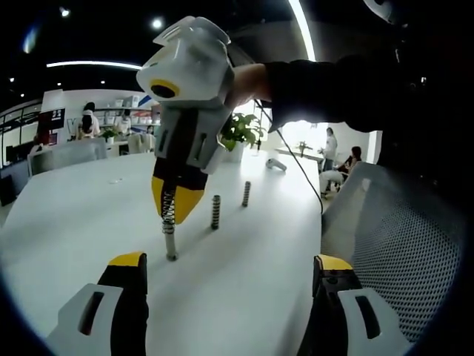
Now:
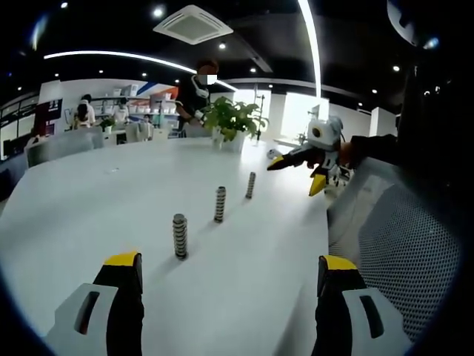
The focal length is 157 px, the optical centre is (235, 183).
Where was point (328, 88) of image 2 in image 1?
hidden
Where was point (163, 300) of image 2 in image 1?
[161, 295]
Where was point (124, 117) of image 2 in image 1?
[126, 128]
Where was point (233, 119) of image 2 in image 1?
[232, 129]
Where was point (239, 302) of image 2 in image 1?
[231, 299]
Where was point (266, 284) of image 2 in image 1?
[258, 283]
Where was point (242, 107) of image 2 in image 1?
[240, 118]
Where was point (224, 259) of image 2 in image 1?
[219, 260]
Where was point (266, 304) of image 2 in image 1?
[257, 301]
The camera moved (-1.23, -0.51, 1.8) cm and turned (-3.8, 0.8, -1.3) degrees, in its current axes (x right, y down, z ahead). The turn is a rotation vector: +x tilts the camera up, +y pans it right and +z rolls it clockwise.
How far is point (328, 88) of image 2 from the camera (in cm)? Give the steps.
In image 1: hidden, so can't triangulate
Estimated depth ≈ 335.1 cm
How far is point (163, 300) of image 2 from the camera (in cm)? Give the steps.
In image 1: (161, 295)
Lens distortion: too large to triangulate
Estimated depth ≈ 10.6 cm
